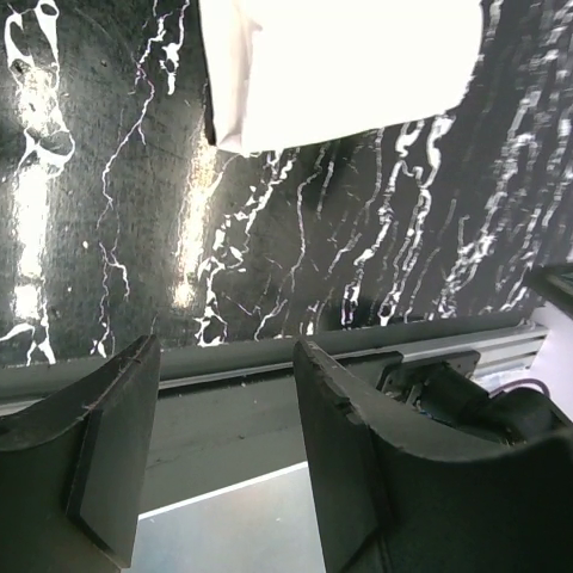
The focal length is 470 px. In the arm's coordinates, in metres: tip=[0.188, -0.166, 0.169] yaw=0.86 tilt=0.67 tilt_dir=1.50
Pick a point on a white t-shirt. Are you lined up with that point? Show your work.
White t-shirt: pixel (351, 61)
Where the gripper would land, going straight down: (80, 213)
Error right in the picture ~ 0.167 m
Error up in the picture ~ 0.080 m
Picture right, in the arm's axes = (cos(yaw), sin(yaw)) = (cos(0.86), sin(0.86)) = (0.652, 0.758)
Picture up, in the arm's axes = (-sin(yaw), cos(yaw)) = (-0.758, 0.652)
Move = error right * picture right + error up * picture up = 0.167 * (0.652, 0.758) + 0.080 * (-0.758, 0.652) = (0.048, 0.179) m
Target = tip + move = (0.188, -0.166) + (0.048, 0.179) = (0.236, 0.013) m
Distance to move = sqrt(0.048**2 + 0.179**2) = 0.185 m
Lined up (within 0.02 m)? 0.185 >= 0.02, so no
